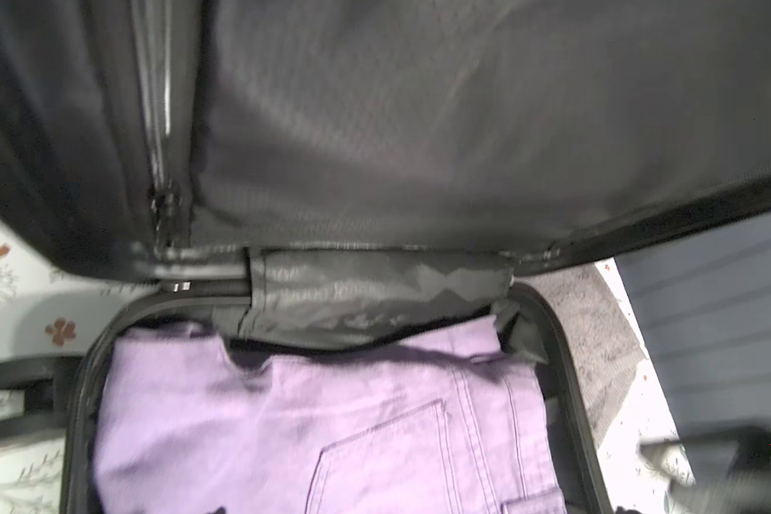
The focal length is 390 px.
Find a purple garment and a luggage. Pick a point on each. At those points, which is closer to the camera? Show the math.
Purple garment: pixel (373, 463), depth: about 30.3 cm
Luggage: pixel (330, 143), depth: about 14.4 cm
Depths: 14.4 < 30.3
Answer: luggage
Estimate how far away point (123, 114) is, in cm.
10.5
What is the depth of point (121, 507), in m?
0.183
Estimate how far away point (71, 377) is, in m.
0.222
